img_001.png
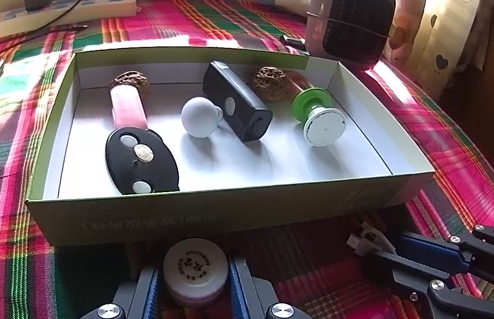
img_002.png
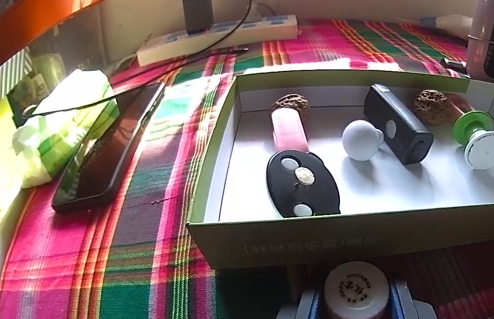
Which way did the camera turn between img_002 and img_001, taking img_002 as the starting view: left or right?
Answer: right
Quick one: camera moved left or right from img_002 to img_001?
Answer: right
